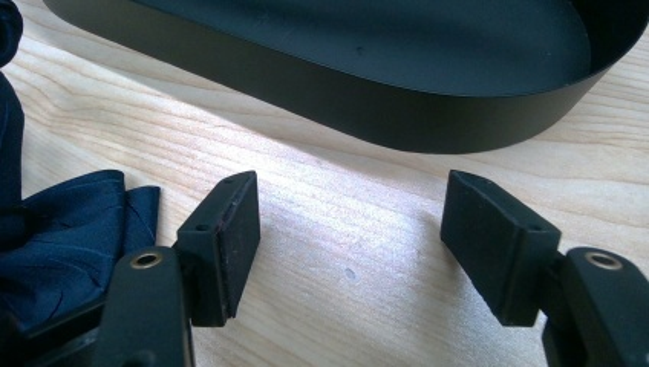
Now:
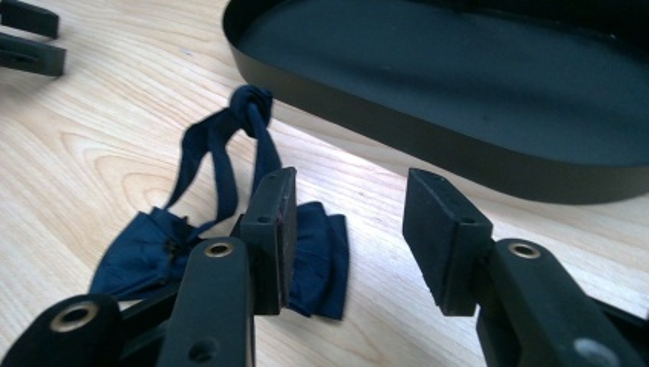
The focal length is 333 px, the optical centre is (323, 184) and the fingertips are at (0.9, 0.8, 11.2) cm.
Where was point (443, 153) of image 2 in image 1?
[309, 98]
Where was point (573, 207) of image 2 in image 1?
[456, 156]
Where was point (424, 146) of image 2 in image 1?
[279, 88]
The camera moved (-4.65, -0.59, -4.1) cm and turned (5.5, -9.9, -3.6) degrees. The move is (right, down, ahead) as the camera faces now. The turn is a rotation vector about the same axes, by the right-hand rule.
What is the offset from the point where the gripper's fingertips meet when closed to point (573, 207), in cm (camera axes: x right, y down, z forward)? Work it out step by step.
Match in image 1: (456, 156)
Lens distortion: small
With the camera's turn undone = (456, 156) rotated by (-5.5, 9.9, 3.6) degrees = (529, 198)
Shift in x = 529 - 573 = -44 px
Pixels from centre = 529 - 323 = 206 px
Depth = (focal length * move right - pixels from centre * move ahead) / shift = (333 * (-4.65) - 206 * (-4.1)) / (-44) = (-1548.45 - (-844.6)) / (-44) = -703.85 / (-44) = 16.0 cm
Right of the camera = (x - centre x) * depth / focal length = (573 - 323) * 16.0 / 333 = 12.0 cm
Down from the camera = (y - centre y) * depth / focal length = (207 - 184) * 16.0 / 333 = 1.1 cm
Offset = (right, down, depth) - fingertips = (12.0, 1.1, 16.0) - (0.9, 0.8, 11.2) = (11.1, 0.3, 4.8) cm
Between the fingers? no
